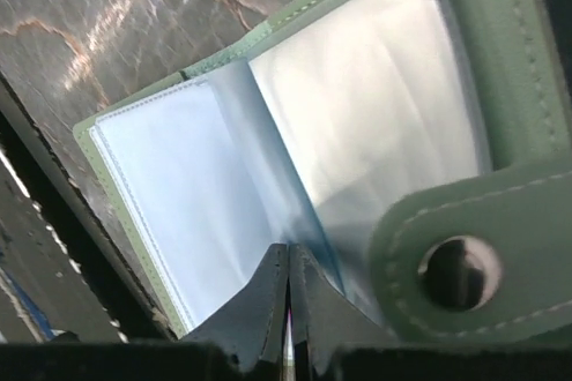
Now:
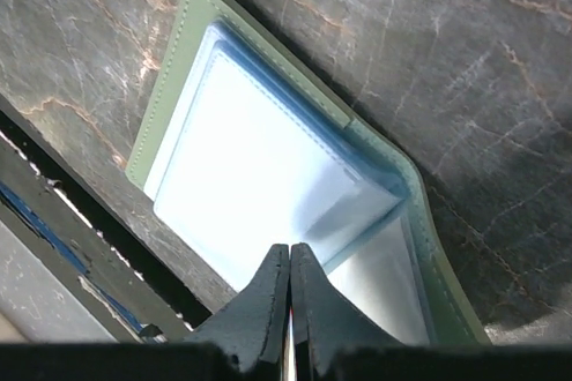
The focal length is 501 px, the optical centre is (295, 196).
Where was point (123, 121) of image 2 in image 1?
[131, 59]
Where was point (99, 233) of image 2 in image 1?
[37, 206]
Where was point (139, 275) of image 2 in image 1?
[75, 266]
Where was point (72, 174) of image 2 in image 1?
[18, 127]
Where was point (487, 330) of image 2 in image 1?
hidden
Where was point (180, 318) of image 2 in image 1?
[116, 326]
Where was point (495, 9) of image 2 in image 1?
out of view
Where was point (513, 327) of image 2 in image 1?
out of view
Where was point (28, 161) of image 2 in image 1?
out of view
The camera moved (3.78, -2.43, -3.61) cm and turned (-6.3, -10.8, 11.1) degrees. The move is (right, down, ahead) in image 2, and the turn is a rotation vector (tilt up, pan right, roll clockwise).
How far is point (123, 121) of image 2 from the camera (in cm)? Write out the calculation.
Same point in image 1: (131, 59)
Lens distortion: small
Without the rotation = (131, 59) rotated by (6.3, 10.8, -11.1) degrees = (199, 31)
Disparity in y = 31 - 121 = -90 px
Pixels from centre = 31 - 196 = -165 px
Depth = (focal length × move down - pixels from centre × move ahead) / disparity = (501 × (-2.43) - (-165) × (-3.61)) / (-90) = (-1217.43 - 595.65) / (-90) = -1813.08 / (-90) = 20.1 cm
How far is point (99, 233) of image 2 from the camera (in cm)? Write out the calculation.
Same point in image 1: (37, 206)
Lens distortion: small
Without the rotation = (37, 206) rotated by (6.3, 10.8, -11.1) degrees = (148, 189)
Disparity in x = 148 - 99 = 49 px
Pixels from centre = 148 - 295 = -147 px
Depth = (focal length × move right - pixels from centre × move ahead) / disparity = (501 × 3.78 - (-147) × (-3.61)) / 49 = (1893.78 - 530.67) / 49 = 1363.11 / 49 = 27.8 cm
